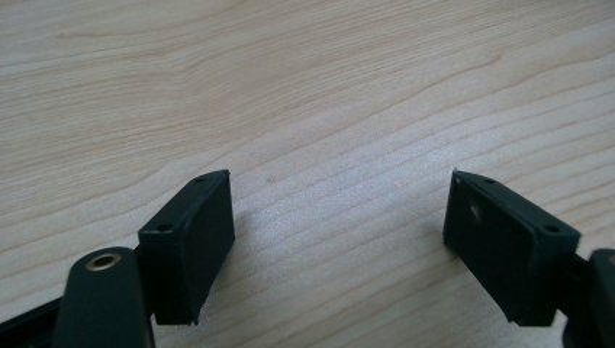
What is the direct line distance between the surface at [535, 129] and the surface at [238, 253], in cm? 13.0cm
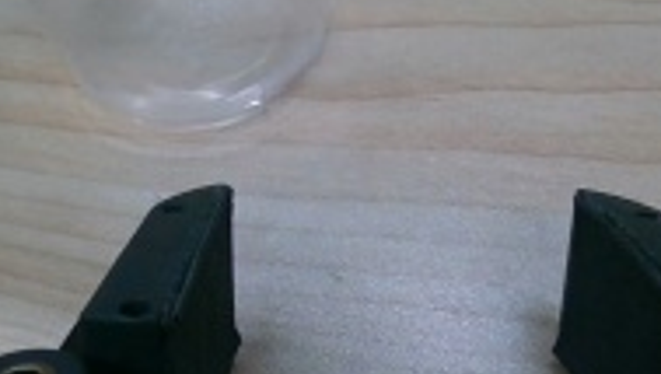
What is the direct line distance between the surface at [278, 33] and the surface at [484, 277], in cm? 5.1cm
